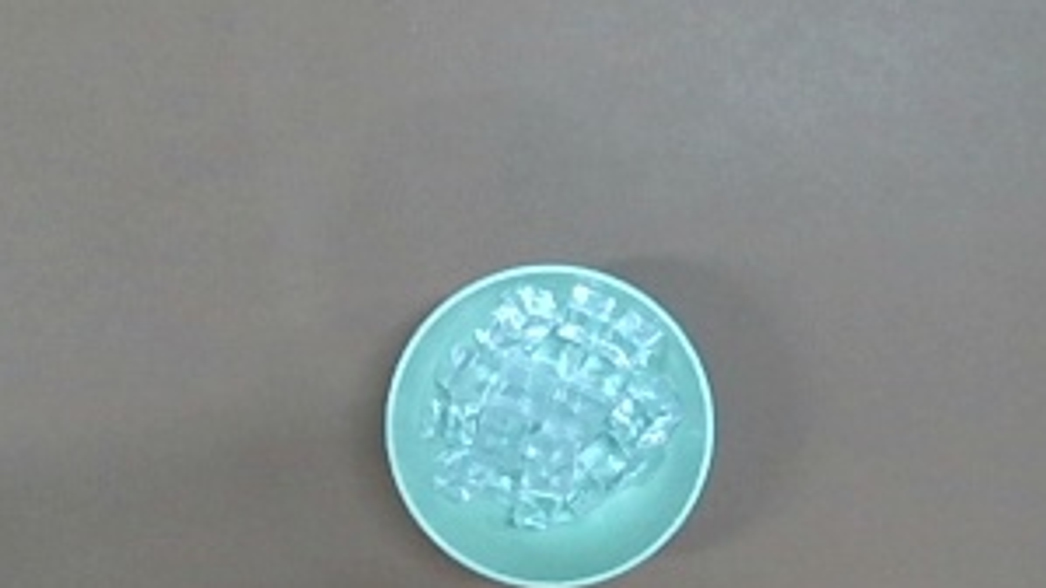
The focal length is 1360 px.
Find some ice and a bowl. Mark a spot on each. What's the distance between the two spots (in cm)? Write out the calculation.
Ice: pixel (547, 418), depth ≈ 58.0 cm
Bowl: pixel (418, 488), depth ≈ 57.2 cm
Difference across the image ≈ 6.2 cm
Depth difference = 58.0 - 57.2 = 0.8 cm
Distance = √(difference across the image² + depth difference²) = √(6.2² + 0.8²) = 6.3 cm
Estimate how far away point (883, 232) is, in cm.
59.4
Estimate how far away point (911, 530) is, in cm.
61.5
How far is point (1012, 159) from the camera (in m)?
0.588
